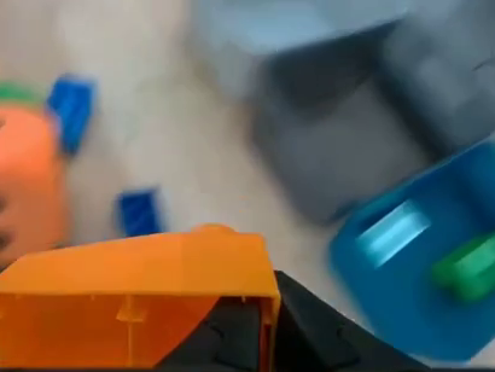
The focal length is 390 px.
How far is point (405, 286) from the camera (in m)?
0.347
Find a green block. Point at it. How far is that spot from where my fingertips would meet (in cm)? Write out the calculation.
Where the fingertips would meet: pixel (259, 285), depth ≈ 10.9 cm
Green block: pixel (476, 269), depth ≈ 32.6 cm
Ahead = object depth - fingertip depth = 32.6 - 10.9 = 21.7 cm
Right of the fingertips ≈ 20.3 cm
Down from the fingertips ≈ 2.4 cm
Distance = √(ahead² + right² + down²) = √(21.7² + 20.3² + 2.4²) = 29.8 cm
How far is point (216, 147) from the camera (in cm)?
36.3
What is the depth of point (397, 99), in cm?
42.0
